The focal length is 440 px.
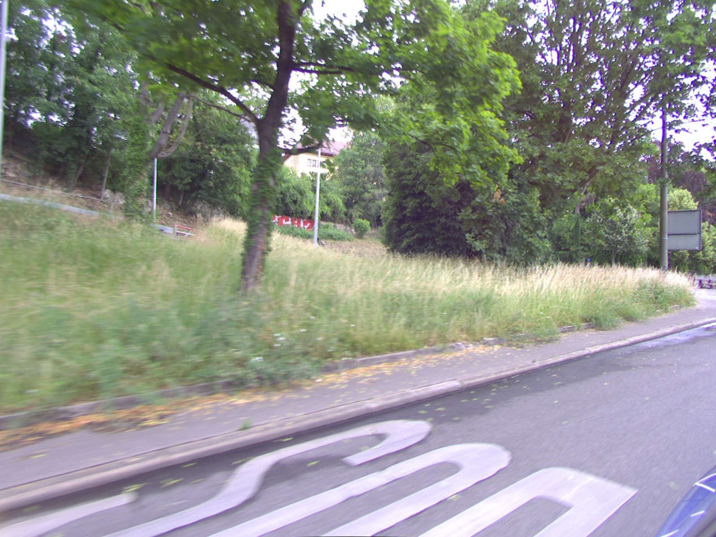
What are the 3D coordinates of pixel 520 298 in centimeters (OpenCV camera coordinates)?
(387, 68, 1066)

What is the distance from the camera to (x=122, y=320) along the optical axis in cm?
562

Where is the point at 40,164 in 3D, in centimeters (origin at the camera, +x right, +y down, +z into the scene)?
(-2283, -716, 3159)

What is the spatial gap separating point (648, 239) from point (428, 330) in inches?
2025

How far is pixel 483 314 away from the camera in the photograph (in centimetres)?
918

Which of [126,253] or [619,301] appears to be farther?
[126,253]

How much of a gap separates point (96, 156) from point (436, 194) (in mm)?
28254

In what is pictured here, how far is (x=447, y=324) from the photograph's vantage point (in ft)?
26.0

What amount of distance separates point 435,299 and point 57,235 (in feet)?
35.9

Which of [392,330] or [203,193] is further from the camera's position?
[203,193]

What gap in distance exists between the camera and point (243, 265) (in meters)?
9.18

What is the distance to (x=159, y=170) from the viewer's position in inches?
1648

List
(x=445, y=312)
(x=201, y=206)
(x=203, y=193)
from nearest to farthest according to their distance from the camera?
(x=445, y=312) → (x=203, y=193) → (x=201, y=206)

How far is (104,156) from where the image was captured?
35898 millimetres

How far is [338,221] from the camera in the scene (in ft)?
216

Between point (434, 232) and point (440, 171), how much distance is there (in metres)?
15.0

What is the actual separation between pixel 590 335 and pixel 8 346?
10326 millimetres

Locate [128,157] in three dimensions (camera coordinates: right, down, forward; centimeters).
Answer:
(-999, -467, 1918)

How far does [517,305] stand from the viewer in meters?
10.4

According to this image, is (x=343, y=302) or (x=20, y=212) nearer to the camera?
(x=343, y=302)

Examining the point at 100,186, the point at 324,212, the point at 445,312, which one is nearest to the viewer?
the point at 445,312

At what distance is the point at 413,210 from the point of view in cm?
2873

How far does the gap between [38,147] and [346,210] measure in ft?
133
